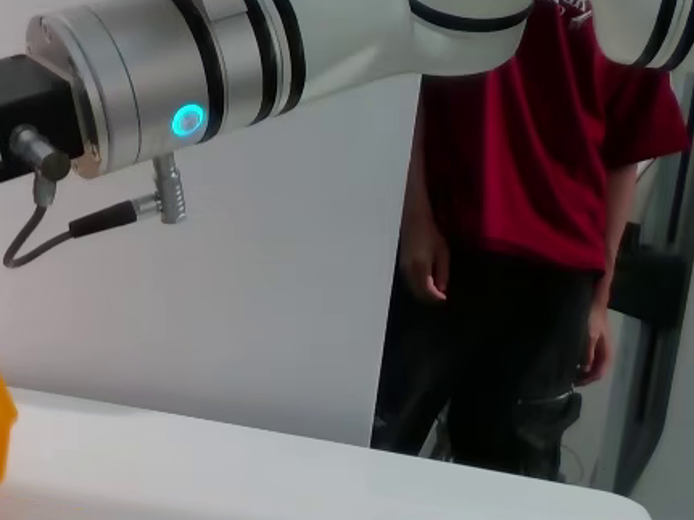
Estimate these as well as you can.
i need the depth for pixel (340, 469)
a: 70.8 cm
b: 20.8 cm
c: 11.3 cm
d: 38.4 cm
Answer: a
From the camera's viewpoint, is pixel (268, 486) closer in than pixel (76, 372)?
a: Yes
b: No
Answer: a
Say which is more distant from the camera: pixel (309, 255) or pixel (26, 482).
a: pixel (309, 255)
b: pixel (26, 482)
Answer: a
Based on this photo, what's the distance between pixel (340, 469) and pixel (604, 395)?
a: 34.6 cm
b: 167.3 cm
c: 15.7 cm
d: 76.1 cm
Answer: b
